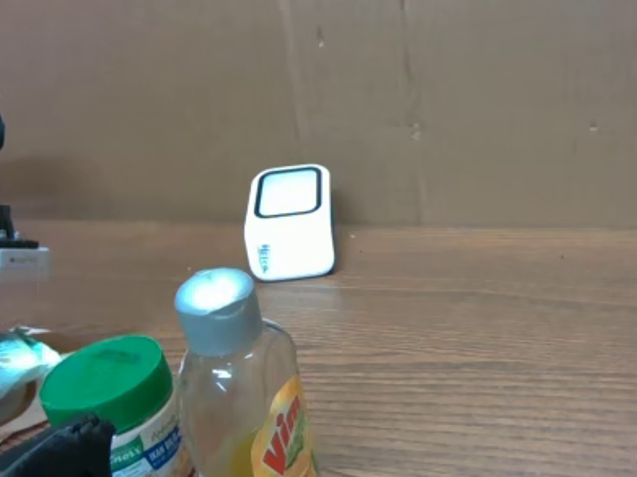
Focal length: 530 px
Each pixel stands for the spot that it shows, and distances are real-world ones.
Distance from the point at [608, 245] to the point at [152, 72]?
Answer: Approx. 59.7 centimetres.
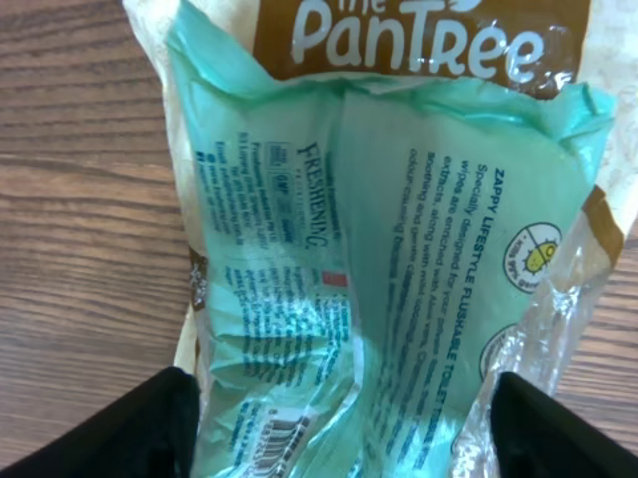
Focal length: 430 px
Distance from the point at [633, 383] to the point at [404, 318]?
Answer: Approx. 11.3 centimetres.
